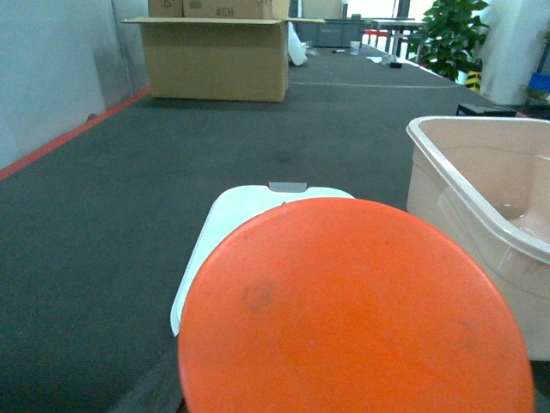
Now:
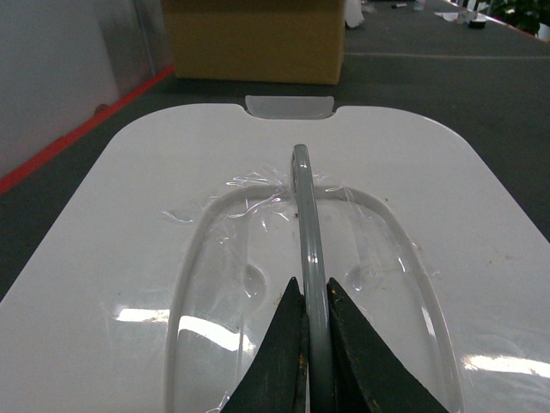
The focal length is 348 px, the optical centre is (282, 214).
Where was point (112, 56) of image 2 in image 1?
[101, 77]
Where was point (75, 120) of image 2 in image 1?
[73, 123]
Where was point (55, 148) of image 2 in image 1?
[60, 141]
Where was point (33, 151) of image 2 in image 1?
[43, 142]
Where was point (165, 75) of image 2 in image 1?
[142, 96]
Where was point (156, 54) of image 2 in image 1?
[134, 79]
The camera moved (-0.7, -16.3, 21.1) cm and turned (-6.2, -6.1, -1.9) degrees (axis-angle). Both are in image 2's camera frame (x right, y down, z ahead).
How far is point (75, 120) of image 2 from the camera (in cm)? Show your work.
In image 1: (73, 123)
Lens distortion: small
Without the rotation = (73, 123) rotated by (6.2, 6.1, 1.9) degrees = (118, 82)
Shift in x = 118 − 75 = 43 px
Pixels from centre = 118 − 282 = -164 px
Depth = (focal length × move right − pixels from centre × move ahead) ÷ shift = (348 × (-0.7) − (-164) × 21.1) ÷ 43 = (-243.6 − (-3460.4)) ÷ 43 = 3216.8 ÷ 43 = 74.8 cm
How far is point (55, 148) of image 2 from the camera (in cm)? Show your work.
In image 1: (60, 141)
Lens distortion: small
Without the rotation = (60, 141) rotated by (6.2, 6.1, 1.9) degrees = (107, 100)
Shift in x = 107 − 55 = 52 px
Pixels from centre = 107 − 282 = -175 px
Depth = (focal length × move right − pixels from centre × move ahead) ÷ shift = (348 × (-0.7) − (-175) × 21.1) ÷ 52 = (-243.6 − (-3692.5)) ÷ 52 = 3448.9 ÷ 52 = 66.3 cm
